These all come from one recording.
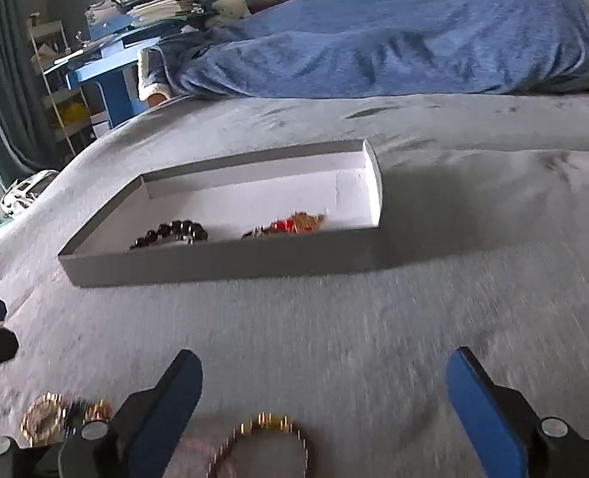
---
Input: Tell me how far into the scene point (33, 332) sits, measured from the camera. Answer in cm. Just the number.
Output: 27.0
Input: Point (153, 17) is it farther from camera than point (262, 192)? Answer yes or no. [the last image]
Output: yes
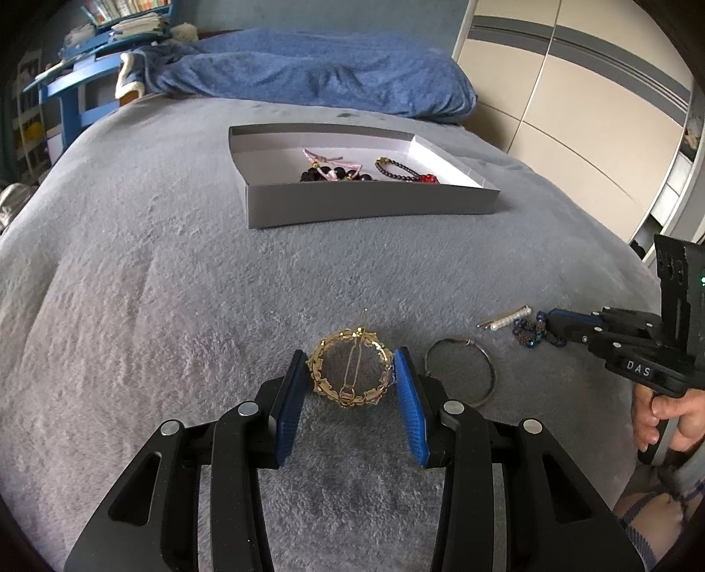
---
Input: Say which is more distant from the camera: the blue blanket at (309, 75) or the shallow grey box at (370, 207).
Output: blue blanket
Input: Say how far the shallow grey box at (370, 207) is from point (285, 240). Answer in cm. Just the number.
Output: 7.9
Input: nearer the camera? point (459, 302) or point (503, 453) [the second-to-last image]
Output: point (503, 453)
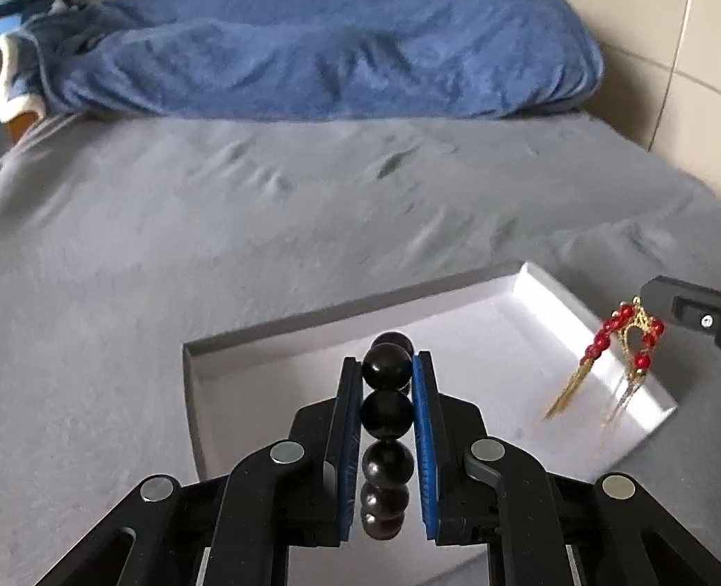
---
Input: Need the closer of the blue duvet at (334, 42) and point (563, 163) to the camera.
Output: point (563, 163)
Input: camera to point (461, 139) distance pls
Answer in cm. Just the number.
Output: 72.0
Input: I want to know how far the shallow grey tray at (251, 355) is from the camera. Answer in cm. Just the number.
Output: 29.7
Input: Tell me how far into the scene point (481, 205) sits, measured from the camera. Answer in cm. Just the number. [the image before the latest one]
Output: 28.7
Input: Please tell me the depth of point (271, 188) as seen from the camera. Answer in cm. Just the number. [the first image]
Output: 41.4
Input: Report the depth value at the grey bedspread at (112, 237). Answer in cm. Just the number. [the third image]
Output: 42.2
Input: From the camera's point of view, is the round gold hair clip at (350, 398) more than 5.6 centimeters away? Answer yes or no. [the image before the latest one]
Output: yes
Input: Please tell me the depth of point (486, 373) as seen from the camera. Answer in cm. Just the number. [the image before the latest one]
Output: 14.1
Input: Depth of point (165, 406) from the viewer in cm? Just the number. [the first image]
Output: 8.6
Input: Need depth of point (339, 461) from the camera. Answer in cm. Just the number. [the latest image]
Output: 7.6
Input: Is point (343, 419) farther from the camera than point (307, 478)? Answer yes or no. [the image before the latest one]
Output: yes
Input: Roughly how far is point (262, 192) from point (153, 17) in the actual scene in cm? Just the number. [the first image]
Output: 124.9
